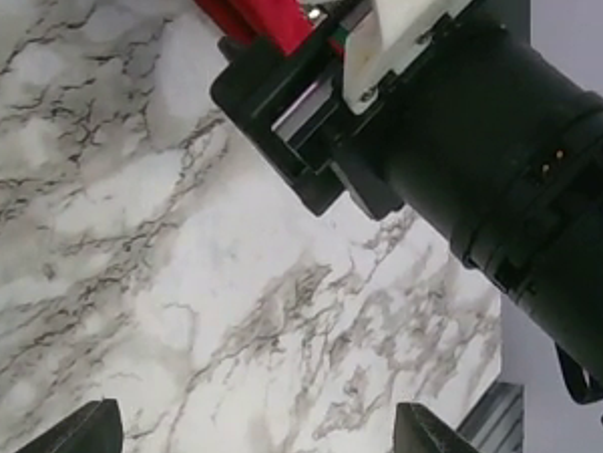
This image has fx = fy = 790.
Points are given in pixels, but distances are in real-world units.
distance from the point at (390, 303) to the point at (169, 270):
228 mm
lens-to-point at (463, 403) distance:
674 mm
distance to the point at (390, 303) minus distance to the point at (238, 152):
154 mm
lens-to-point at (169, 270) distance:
345 mm
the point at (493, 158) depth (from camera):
211 mm
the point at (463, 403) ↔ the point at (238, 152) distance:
386 mm
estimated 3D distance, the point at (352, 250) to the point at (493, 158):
278 mm
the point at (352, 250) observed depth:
486 mm
